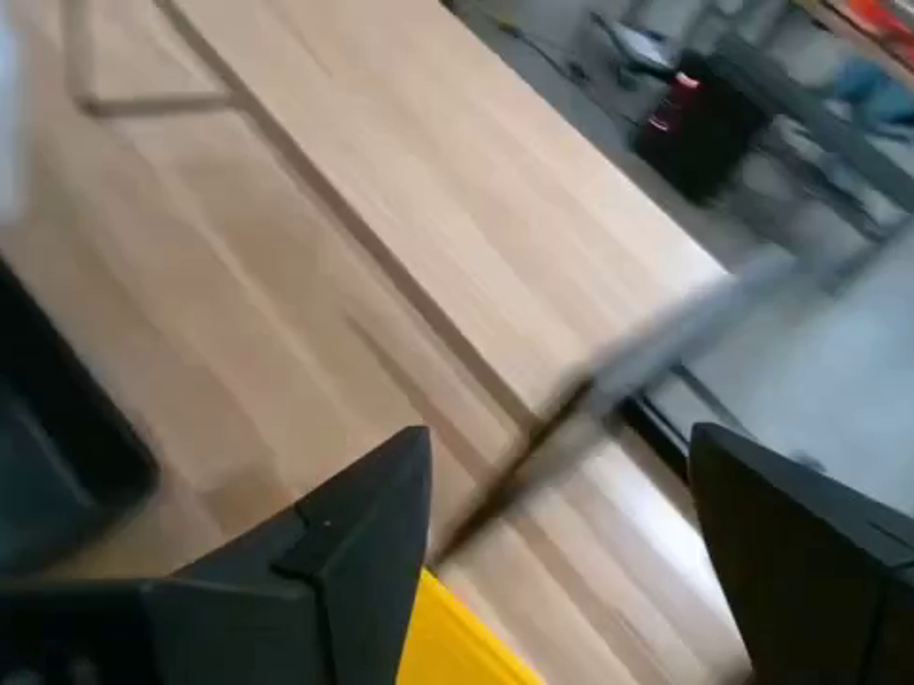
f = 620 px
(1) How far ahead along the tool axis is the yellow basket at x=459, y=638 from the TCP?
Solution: 10.9 cm
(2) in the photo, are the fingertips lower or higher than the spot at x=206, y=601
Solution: higher
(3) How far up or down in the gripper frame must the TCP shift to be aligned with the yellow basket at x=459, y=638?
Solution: 15.8 cm down
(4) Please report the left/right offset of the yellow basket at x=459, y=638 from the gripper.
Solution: 3.2 cm to the left
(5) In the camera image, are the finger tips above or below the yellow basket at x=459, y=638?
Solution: above
